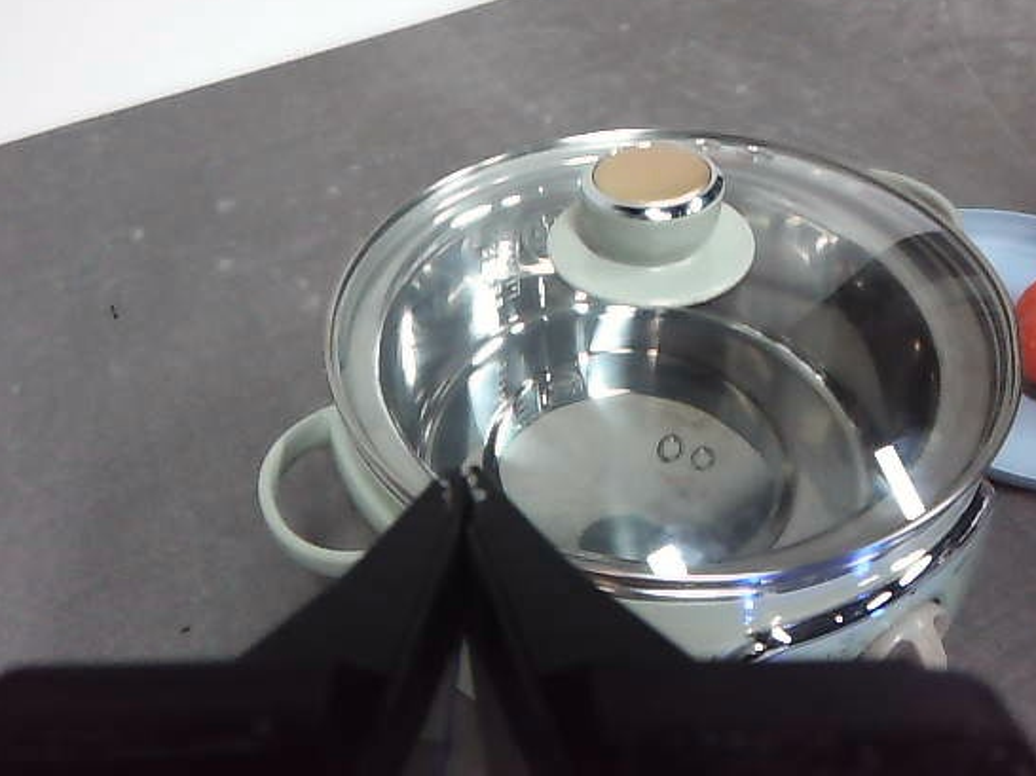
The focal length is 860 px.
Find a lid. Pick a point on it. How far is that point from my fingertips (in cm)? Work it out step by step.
Where the fingertips would meet: at (461, 495), depth ≈ 13.3 cm
Lid: at (841, 391), depth ≈ 32.8 cm
Forward = object depth - fingertip depth = 32.8 - 13.3 = 19.5 cm
Right of the fingertips ≈ 14.4 cm
Down from the fingertips ≈ 0.0 cm
Distance = √(forward² + right² + down²) = √(19.5² + 14.4² + 0.0²) = 24.2 cm
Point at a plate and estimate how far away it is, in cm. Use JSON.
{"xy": [1014, 240], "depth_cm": 51.2}
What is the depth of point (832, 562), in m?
0.235
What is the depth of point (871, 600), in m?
0.243
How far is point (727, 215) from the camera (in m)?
0.294
